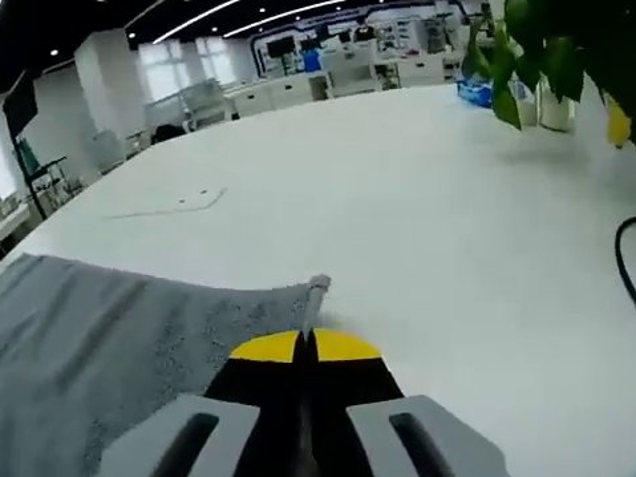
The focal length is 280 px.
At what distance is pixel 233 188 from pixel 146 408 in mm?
292

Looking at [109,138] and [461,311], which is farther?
[109,138]

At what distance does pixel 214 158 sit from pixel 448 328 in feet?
1.671

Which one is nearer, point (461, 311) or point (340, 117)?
point (461, 311)

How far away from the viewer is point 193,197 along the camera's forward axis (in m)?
0.363

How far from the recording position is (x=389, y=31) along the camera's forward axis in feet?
15.094

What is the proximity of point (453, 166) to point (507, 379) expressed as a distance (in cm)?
23.0

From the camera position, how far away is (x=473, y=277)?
0.508 ft

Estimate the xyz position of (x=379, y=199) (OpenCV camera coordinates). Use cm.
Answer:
(5.6, -3.4, 25.1)

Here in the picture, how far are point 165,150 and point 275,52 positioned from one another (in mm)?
5317

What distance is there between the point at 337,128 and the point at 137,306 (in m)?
0.429

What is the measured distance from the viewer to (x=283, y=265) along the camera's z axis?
0.208 meters

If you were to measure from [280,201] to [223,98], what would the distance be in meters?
2.732

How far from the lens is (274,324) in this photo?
0.153 m

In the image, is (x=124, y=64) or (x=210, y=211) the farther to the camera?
(x=124, y=64)

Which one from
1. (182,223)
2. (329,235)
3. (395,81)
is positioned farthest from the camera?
(395,81)

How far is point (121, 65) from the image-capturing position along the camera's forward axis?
3.026 meters

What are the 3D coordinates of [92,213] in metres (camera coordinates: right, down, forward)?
(-0.473, -0.038, 0.453)

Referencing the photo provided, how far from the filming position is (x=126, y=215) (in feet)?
1.244

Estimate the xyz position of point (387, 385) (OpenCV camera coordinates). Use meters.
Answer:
(0.021, 0.045, 0.075)

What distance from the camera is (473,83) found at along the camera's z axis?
431 millimetres

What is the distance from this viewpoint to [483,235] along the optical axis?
179 mm

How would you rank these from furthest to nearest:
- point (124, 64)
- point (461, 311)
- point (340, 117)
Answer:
point (124, 64) > point (340, 117) > point (461, 311)
